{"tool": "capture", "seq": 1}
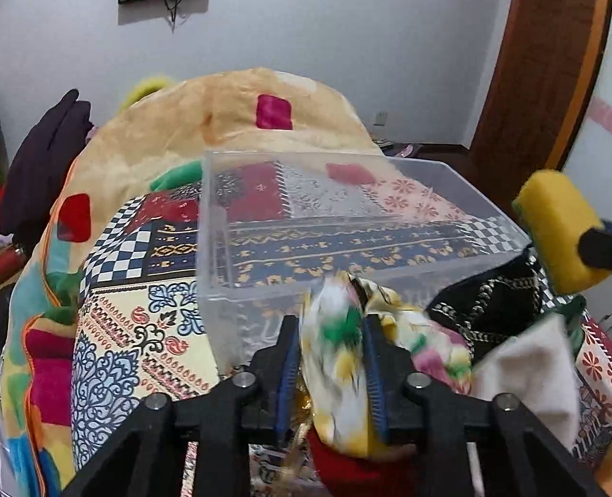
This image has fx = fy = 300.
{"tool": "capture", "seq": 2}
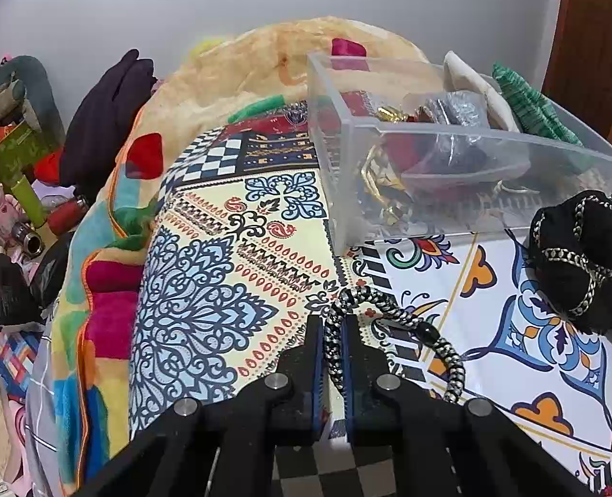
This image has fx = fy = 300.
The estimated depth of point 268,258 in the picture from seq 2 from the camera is 162 mm.
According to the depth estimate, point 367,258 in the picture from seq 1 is 268 mm from the camera.
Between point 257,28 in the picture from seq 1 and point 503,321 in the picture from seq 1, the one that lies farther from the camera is point 257,28 in the picture from seq 1.
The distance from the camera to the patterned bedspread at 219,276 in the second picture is 155 mm.
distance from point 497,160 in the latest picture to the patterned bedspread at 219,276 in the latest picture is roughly 158 mm
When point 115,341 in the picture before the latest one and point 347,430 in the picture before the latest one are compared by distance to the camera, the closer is point 347,430 in the picture before the latest one.
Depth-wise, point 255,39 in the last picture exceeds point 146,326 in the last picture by 387 mm.
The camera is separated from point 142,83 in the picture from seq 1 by 1042 mm.
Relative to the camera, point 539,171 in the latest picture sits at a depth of 127 mm.
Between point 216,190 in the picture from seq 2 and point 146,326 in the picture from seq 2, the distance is 112 mm.
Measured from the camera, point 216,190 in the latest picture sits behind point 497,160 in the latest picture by 85 mm.
